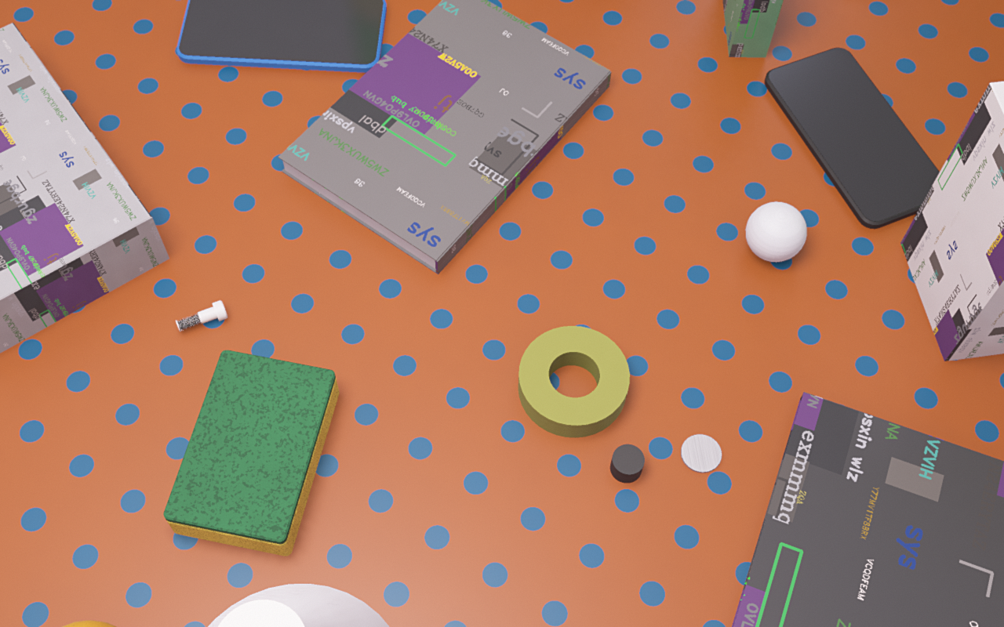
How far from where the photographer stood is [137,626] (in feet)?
2.268

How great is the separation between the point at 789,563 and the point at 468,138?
1.172ft

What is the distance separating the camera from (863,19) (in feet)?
3.044

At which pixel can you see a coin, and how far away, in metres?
[700,453], 0.747 metres

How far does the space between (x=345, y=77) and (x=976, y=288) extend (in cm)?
46.1

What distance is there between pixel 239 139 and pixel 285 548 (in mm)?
313

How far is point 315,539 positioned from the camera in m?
0.718

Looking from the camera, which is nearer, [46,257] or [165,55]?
[46,257]

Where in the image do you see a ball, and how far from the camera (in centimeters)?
[776,231], 78.8 centimeters

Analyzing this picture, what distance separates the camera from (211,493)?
2.301ft

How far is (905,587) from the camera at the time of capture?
0.699 metres

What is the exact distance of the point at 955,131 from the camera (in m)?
0.876

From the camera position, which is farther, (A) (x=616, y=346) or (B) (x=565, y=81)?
(B) (x=565, y=81)

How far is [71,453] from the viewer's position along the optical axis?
29.24 inches

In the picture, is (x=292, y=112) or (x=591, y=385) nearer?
(x=591, y=385)

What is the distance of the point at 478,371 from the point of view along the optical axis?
2.541 feet

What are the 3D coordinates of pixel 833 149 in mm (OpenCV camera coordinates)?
(234, -116, 856)

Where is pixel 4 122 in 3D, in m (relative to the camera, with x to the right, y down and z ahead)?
(-0.330, -0.127, 0.803)

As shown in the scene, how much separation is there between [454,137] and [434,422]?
0.211 metres
